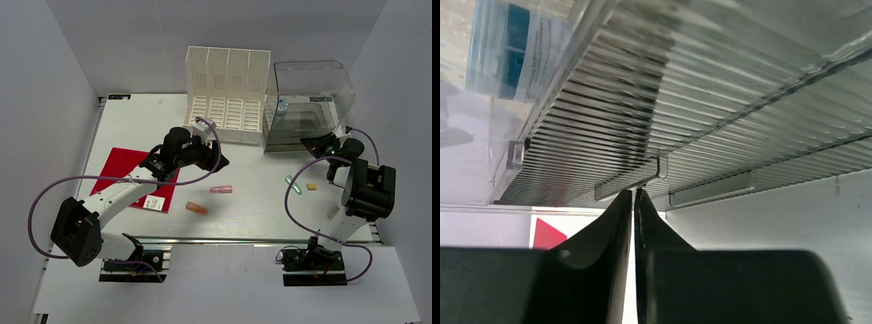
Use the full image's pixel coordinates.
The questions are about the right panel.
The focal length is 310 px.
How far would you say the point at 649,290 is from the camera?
0.03 meters

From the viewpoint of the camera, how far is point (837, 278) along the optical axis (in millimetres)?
162

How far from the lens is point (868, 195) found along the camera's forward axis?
6.09 inches

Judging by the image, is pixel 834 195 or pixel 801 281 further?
pixel 834 195

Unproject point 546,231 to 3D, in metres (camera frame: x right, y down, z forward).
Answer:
(-0.262, 0.166, 0.730)

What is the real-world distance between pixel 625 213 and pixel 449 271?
8.1 centimetres

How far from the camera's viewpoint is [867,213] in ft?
0.51

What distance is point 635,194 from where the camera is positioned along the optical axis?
0.455 ft

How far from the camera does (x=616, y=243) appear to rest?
8.4cm

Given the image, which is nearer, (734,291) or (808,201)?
(734,291)

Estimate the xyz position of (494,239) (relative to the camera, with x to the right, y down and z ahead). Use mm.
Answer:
(-488, 236, 912)

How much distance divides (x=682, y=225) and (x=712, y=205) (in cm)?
4.4

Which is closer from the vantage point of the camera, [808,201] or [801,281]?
[801,281]

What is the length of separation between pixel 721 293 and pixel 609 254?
47mm

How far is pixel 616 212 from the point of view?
0.11 m

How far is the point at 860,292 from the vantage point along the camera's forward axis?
0.499ft

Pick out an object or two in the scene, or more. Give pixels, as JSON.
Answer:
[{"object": "drawer handle", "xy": [631, 182]}]

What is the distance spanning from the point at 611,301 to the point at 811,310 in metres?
0.05
